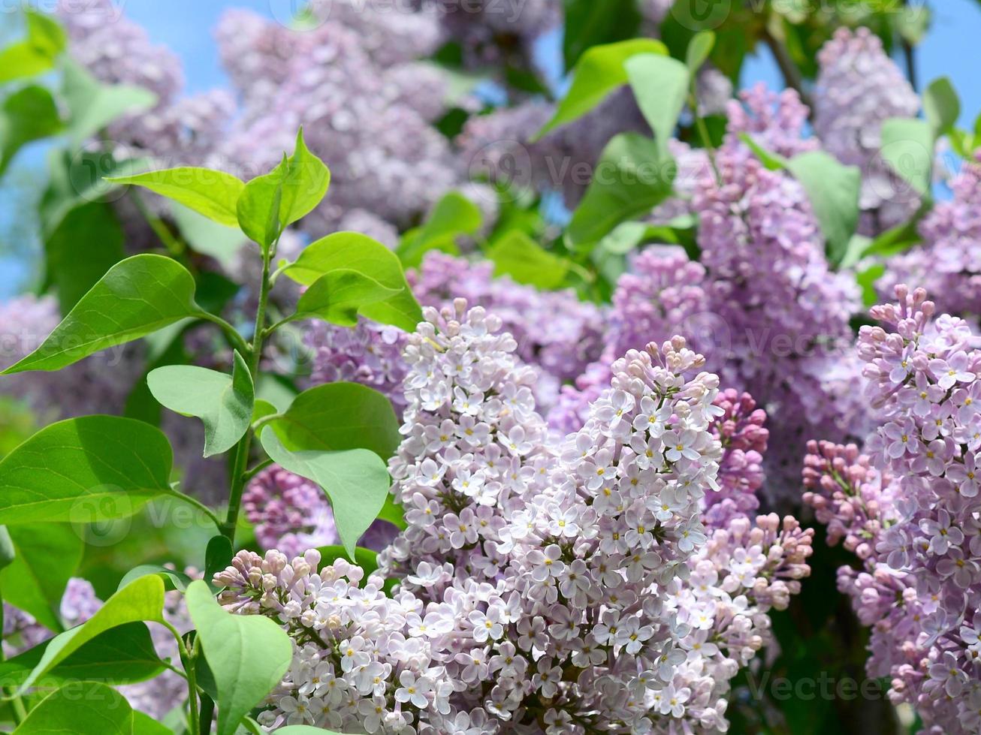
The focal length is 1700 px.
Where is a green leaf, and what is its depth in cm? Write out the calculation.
Location: (104, 621)
Opposite edges: (19, 690), (161, 585)
Size in pixels = sqrt((161 - 19)**2 + (690 - 585)**2) = 177 px
Actual size ~ 7.0 cm
Distance = focal length * actual size / size in pixels = 1700 * 7.0 / 177 = 67.2 cm
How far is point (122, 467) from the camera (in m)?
0.75
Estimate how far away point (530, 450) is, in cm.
75.8
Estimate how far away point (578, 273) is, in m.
1.13
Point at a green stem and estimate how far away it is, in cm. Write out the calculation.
Location: (254, 367)
Opposite edges: (231, 543), (271, 242)
Size in pixels = sqrt((271 - 231)**2 + (543 - 242)**2) = 304 px
Actual size ~ 13.5 cm
Distance = focal length * actual size / size in pixels = 1700 * 13.5 / 304 = 75.5 cm
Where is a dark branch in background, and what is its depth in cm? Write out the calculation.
Location: (789, 70)
Opposite edges: (766, 31), (813, 112)
Size in pixels = sqrt((813 - 766)**2 + (112 - 31)**2) = 94 px
Actual size ~ 7.3 cm
Distance = focal length * actual size / size in pixels = 1700 * 7.3 / 94 = 132.0 cm
